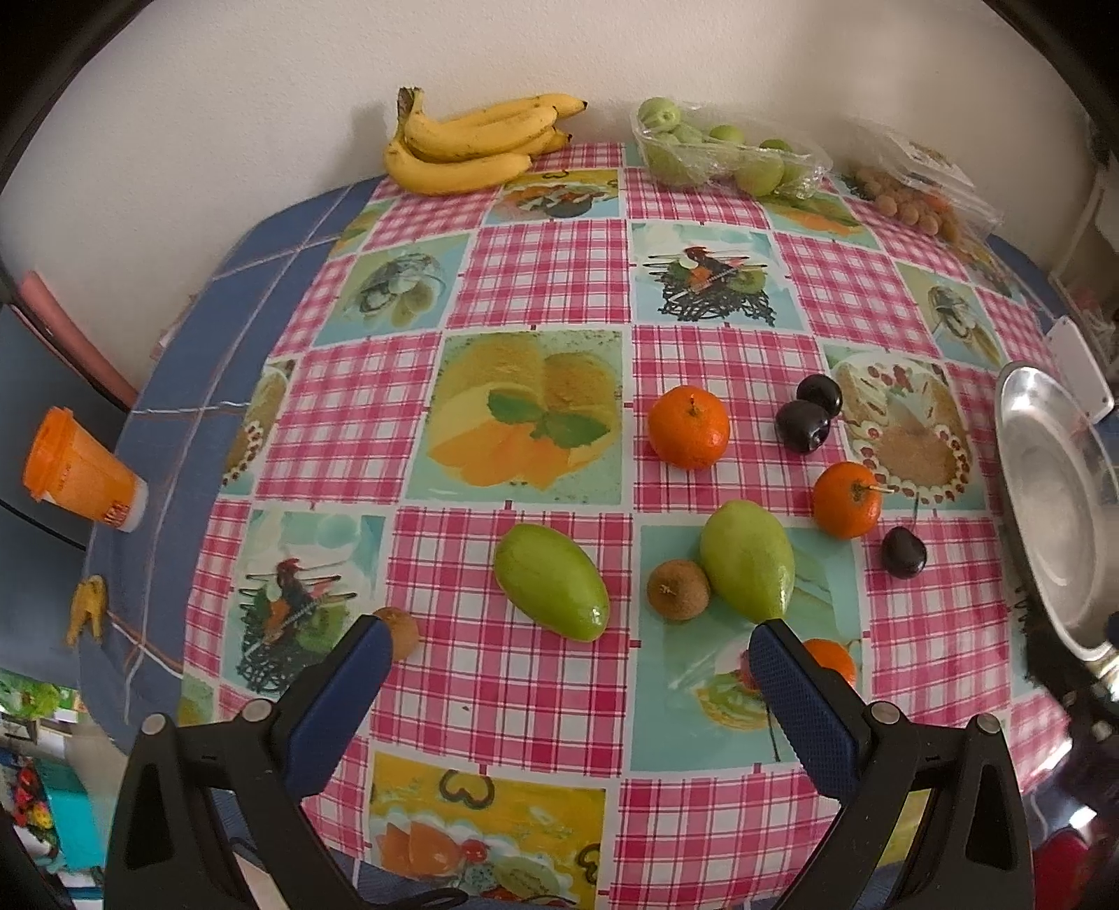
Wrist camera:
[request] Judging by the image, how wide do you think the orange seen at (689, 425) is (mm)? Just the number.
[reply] 37
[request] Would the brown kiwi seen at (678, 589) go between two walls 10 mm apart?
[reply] no
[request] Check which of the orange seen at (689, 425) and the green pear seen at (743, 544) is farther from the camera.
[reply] orange
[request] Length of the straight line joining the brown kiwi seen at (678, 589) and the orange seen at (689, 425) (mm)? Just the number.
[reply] 71
